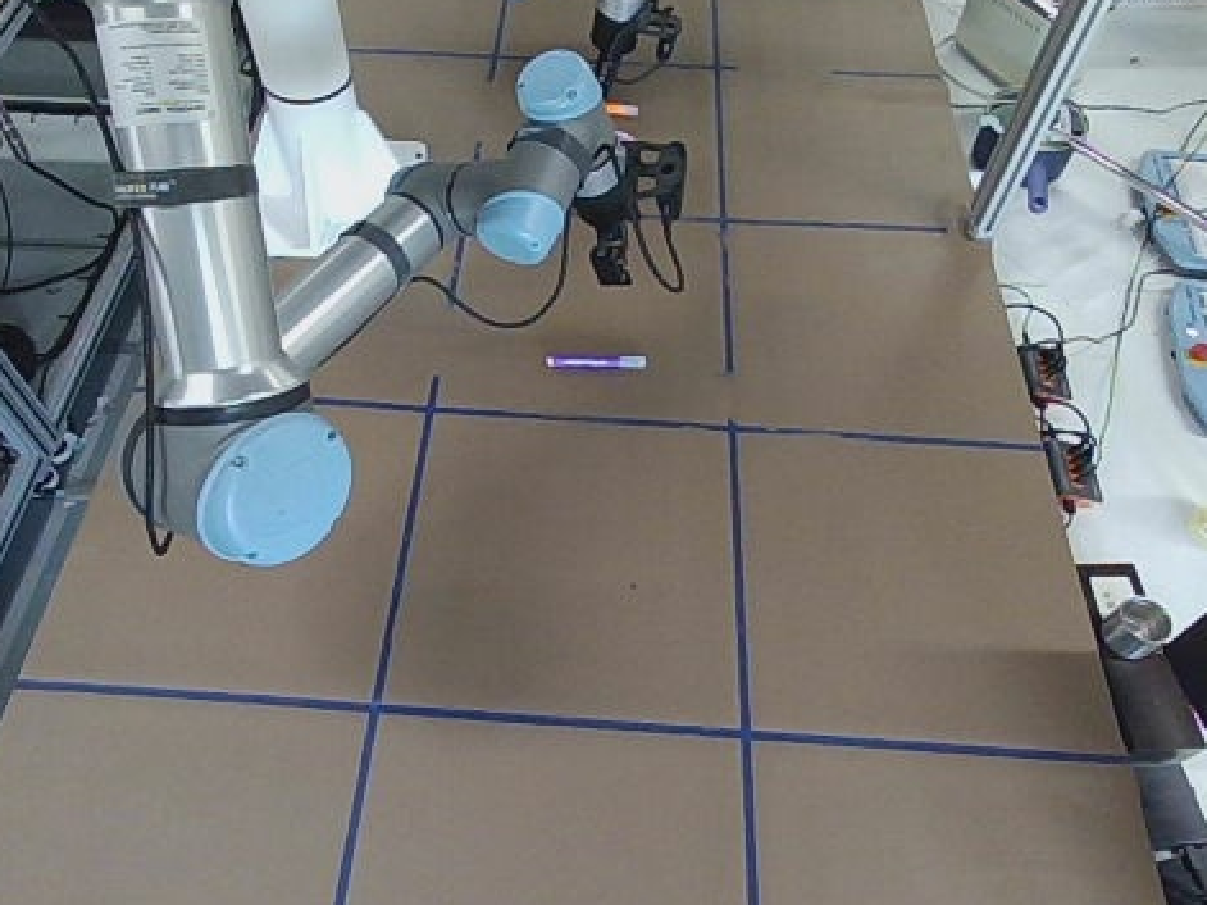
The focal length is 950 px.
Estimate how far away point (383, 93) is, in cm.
164.4
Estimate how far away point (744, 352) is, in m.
1.312
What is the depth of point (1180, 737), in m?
1.041
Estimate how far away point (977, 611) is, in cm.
108.9
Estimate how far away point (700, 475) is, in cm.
119.7
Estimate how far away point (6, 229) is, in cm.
247.5
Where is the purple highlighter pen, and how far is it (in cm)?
(559, 360), 129.2 cm
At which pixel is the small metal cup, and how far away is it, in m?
(1136, 629), 1.085 m
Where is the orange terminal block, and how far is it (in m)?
(1069, 457), 1.287 m
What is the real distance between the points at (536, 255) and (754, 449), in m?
0.458
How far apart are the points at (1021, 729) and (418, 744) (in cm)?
64.1
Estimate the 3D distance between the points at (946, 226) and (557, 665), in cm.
92.4
